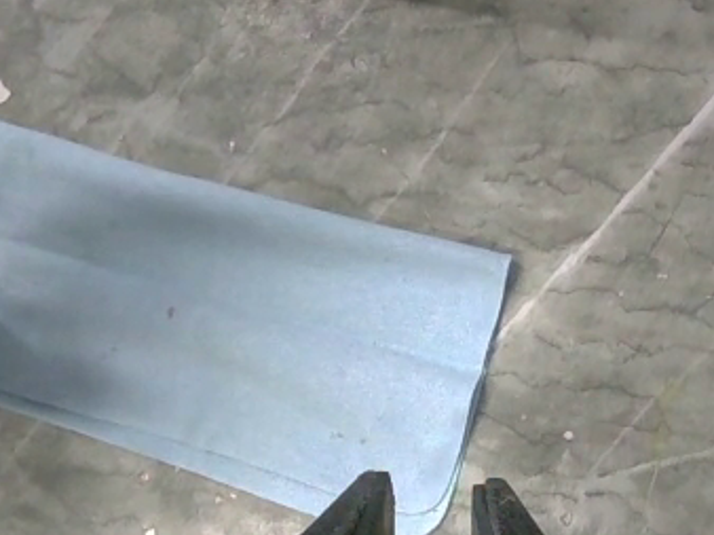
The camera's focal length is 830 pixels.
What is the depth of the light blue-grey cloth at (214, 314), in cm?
19.9
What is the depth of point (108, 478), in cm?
20.6
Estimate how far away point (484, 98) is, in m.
0.183
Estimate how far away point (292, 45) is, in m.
0.191
